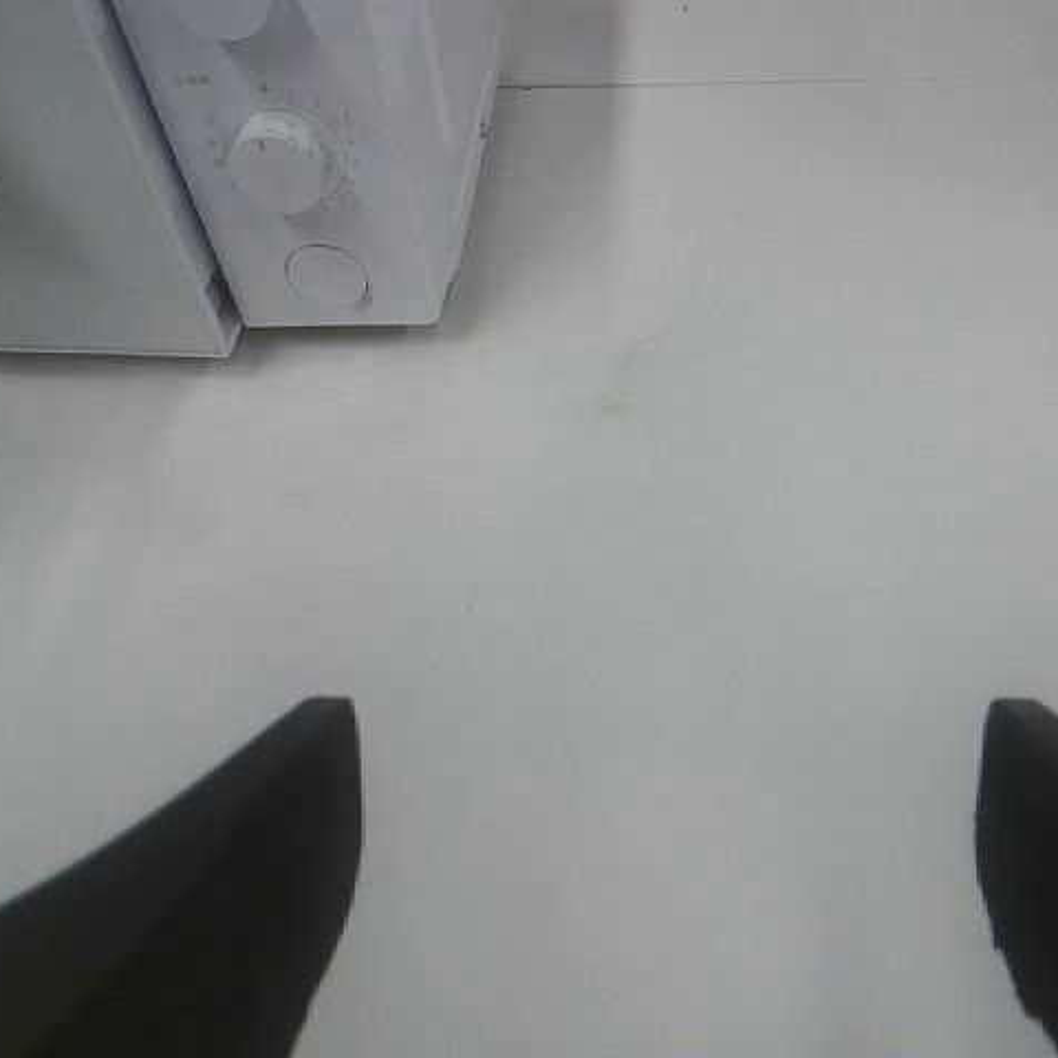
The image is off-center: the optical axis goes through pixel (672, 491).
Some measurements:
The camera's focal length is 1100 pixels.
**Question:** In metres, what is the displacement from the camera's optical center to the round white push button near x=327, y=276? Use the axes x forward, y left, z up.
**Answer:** (0.496, 0.155, 0.094)

